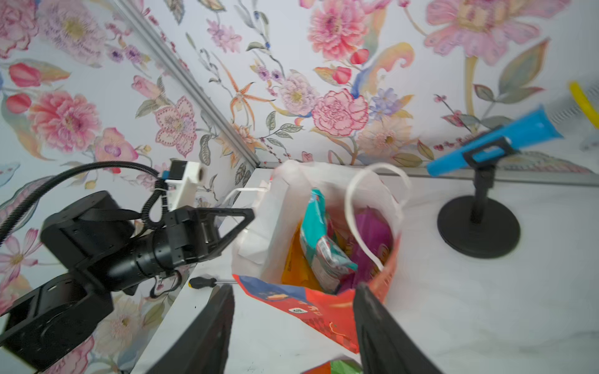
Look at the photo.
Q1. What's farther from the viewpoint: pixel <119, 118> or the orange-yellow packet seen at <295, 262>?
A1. My answer is pixel <119, 118>.

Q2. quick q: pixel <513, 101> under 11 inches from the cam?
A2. no

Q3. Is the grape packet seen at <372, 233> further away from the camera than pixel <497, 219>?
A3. no

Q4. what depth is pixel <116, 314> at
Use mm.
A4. 591 millimeters or so.

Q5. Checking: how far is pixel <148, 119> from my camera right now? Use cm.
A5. Pixel <148, 119> sits about 61.9 centimeters away.

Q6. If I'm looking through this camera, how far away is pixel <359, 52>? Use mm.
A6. That's 409 millimeters.

